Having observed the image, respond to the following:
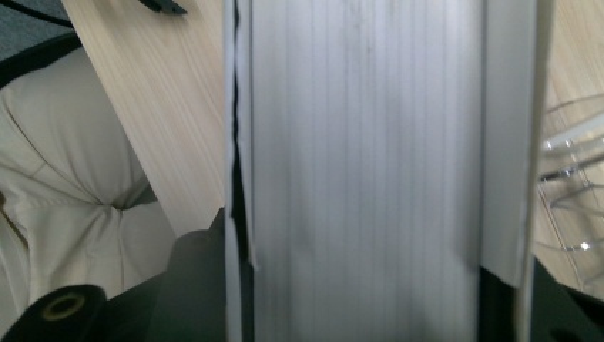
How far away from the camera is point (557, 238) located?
283mm

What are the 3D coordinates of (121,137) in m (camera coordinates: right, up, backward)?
(-0.220, 0.041, -0.377)

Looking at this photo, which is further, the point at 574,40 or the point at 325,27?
the point at 574,40

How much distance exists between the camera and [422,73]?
0.065 meters

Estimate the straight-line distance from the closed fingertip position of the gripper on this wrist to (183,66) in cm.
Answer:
23.1

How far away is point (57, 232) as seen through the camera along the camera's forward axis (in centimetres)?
33.8

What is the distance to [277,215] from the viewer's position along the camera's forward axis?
0.068 m

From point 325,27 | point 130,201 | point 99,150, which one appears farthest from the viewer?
point 130,201

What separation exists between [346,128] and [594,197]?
0.338 meters

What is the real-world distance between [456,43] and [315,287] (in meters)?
0.060

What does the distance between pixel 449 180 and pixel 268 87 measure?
1.71 inches

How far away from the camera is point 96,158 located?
368mm

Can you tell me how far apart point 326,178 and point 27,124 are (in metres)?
0.419

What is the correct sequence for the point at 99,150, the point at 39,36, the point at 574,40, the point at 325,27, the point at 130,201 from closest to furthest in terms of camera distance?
the point at 325,27 → the point at 574,40 → the point at 99,150 → the point at 130,201 → the point at 39,36

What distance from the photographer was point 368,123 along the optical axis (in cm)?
6.6

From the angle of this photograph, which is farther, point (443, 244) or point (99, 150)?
point (99, 150)

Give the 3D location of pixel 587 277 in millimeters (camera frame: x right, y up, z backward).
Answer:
(263, -98, -284)

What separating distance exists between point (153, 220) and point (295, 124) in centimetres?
38.8

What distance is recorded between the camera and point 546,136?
27.7cm

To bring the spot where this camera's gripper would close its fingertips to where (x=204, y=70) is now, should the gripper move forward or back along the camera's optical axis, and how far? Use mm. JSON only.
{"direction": "forward", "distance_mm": 171}

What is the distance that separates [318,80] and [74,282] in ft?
1.336

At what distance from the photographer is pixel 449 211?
66 millimetres

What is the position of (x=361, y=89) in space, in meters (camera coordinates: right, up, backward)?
(0.013, 0.017, -0.066)

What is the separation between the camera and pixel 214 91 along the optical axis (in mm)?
283

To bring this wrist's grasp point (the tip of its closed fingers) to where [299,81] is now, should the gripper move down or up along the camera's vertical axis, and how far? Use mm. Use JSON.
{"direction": "up", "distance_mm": 25}

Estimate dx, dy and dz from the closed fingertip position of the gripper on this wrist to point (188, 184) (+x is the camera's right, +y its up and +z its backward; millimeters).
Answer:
(-113, -6, -174)

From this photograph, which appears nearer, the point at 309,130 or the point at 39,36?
the point at 309,130
